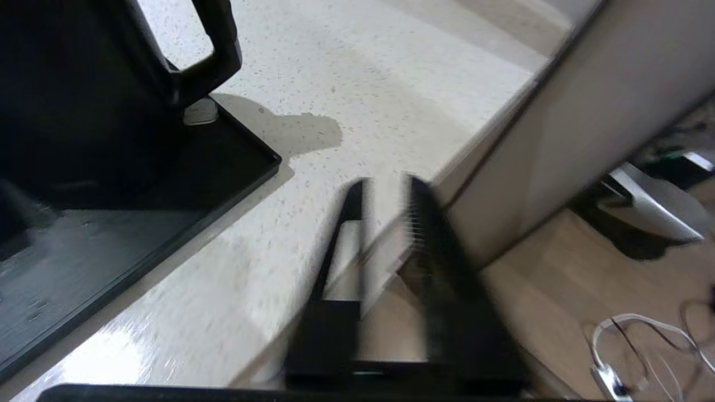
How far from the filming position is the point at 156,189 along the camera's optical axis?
0.910 feet

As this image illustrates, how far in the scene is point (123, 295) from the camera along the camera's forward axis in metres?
0.237

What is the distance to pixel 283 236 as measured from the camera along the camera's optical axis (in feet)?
0.916

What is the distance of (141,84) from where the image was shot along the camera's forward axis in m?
0.244

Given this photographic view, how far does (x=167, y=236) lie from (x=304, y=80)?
0.693 ft

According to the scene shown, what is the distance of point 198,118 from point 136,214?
97 millimetres

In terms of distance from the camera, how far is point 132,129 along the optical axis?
254 millimetres

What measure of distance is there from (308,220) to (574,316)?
1.117 m

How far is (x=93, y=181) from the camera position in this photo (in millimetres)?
256

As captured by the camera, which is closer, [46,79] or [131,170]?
[46,79]

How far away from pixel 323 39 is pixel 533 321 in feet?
3.387

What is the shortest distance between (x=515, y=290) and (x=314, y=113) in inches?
39.47

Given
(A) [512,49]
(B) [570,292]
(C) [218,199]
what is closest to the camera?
(C) [218,199]

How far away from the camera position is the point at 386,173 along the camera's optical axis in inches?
13.06

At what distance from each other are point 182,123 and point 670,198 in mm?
1303

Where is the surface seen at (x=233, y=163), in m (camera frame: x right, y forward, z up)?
(-0.106, 0.303, 0.035)

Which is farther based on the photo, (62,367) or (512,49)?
(512,49)

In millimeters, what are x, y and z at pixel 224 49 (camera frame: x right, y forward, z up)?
(-97, 255, 111)

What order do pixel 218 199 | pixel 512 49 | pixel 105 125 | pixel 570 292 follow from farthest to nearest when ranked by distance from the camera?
pixel 570 292, pixel 512 49, pixel 218 199, pixel 105 125

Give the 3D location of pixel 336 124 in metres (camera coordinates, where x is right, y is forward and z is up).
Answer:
(-0.023, 0.354, 0.080)

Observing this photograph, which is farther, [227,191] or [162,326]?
[227,191]

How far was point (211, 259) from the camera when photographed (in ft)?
0.846

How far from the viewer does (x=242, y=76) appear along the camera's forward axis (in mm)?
371
